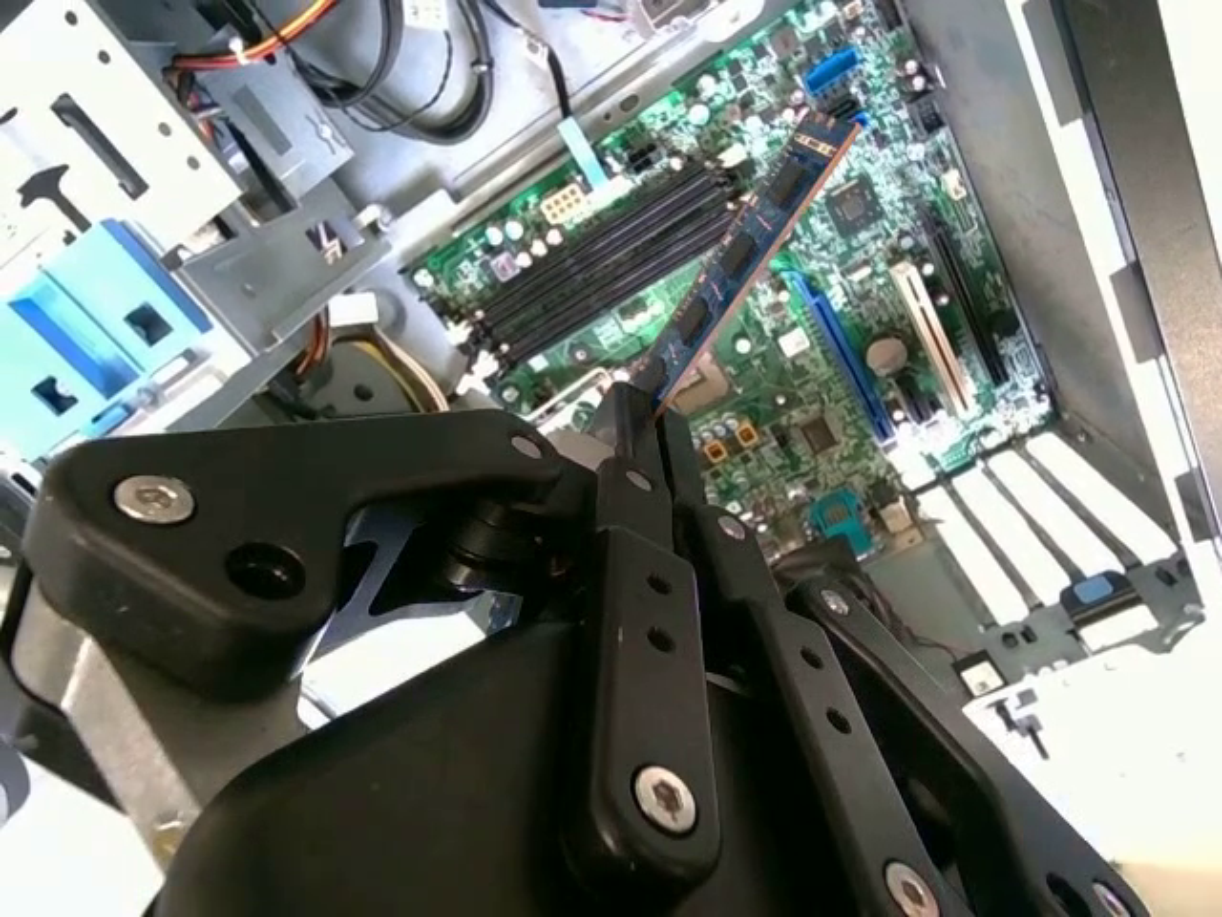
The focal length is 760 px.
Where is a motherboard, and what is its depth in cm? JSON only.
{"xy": [875, 363], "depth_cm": 37.7}
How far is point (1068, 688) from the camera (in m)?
0.274
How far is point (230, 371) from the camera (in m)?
0.237
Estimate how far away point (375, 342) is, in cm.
38.4
